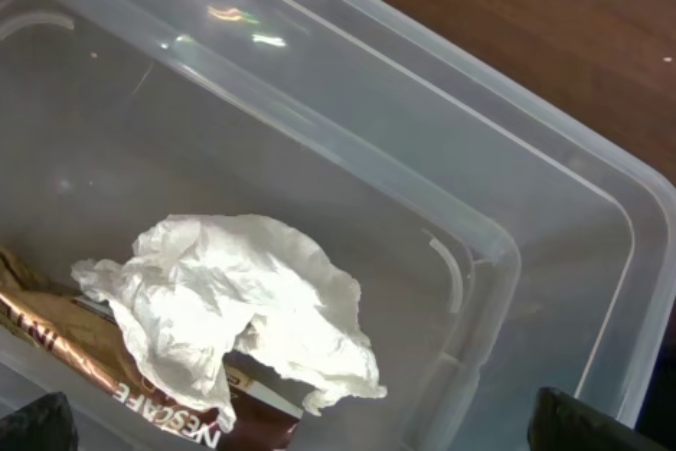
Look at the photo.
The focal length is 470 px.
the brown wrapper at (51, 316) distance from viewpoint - 187 mm
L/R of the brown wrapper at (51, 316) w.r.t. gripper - left
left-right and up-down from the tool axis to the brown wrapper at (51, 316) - left by 102 mm, down by 34 mm
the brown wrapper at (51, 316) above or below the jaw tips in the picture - above
